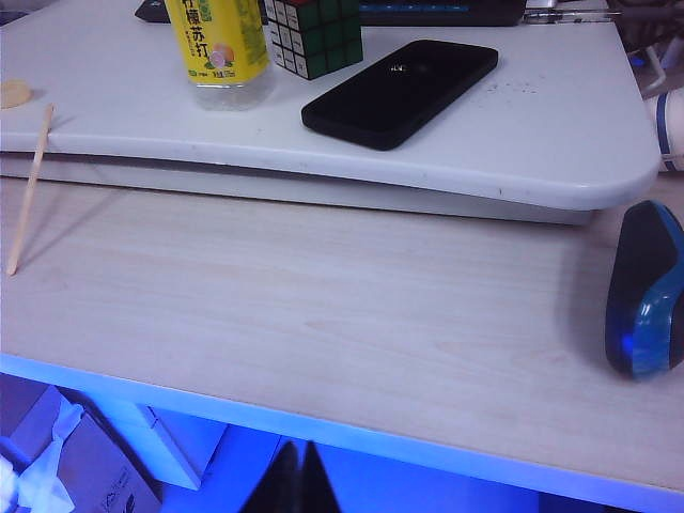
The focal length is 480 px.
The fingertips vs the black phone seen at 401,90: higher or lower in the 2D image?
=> Lower
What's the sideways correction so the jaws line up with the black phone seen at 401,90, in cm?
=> Right: 4 centimeters
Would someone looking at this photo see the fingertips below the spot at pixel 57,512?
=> No
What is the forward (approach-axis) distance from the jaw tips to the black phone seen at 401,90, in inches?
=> 12 inches
